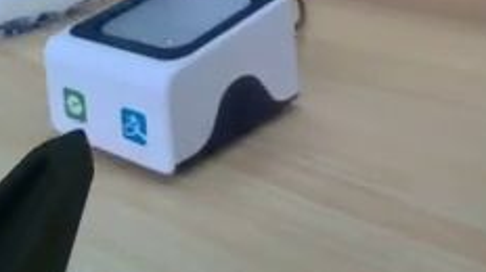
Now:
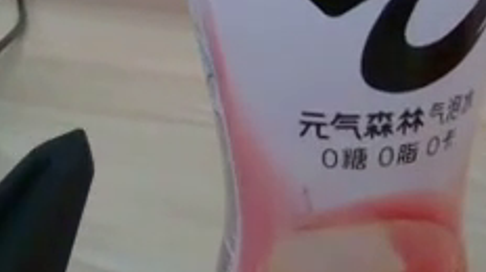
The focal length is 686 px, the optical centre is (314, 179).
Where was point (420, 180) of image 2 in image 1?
out of view
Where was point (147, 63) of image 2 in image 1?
[413, 54]
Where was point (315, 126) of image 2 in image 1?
out of view
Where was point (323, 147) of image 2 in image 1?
out of view
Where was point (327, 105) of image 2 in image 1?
out of view
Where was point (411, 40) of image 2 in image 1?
out of view
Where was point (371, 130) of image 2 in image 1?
out of view
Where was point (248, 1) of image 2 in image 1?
out of view
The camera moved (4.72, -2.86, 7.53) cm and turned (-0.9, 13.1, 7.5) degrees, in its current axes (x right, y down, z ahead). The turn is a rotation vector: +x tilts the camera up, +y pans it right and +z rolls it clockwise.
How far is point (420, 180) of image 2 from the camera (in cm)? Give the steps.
In image 1: out of view, so can't triangulate
Depth ≈ 13.3 cm
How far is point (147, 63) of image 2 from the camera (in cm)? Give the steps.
In image 1: (413, 54)
Lens distortion: small
Corrected for the turn = (413, 54) rotated by (0.9, -13.1, -7.5) degrees = (238, 42)
Disparity in x = 238 - 147 = 91 px
Pixels from centre = 238 - 314 = -76 px
Depth = (focal length · move right - pixels from centre · move ahead) / disparity = (686 · 4.72 - (-76) · 7.53) / 91 = (3237.92 - (-572.28)) / 91 = 3810.2 / 91 = 41.9 cm
